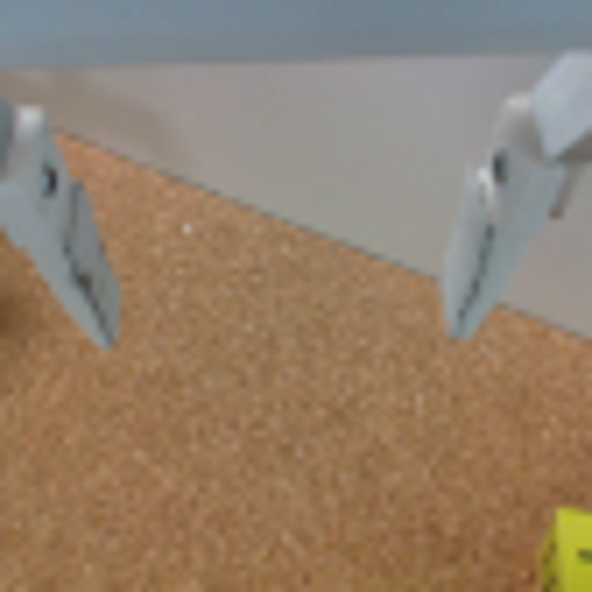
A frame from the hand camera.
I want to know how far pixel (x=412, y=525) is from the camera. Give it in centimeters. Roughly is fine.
35 centimeters or so.
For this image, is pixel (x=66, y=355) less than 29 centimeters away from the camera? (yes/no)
no
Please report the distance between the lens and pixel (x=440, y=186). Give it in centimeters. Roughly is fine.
46 centimeters.
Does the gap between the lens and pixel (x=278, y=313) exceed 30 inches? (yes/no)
no
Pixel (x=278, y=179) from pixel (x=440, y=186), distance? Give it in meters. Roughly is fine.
Straight line: 0.11 meters.
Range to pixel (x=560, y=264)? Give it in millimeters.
I'd say 434 millimeters.
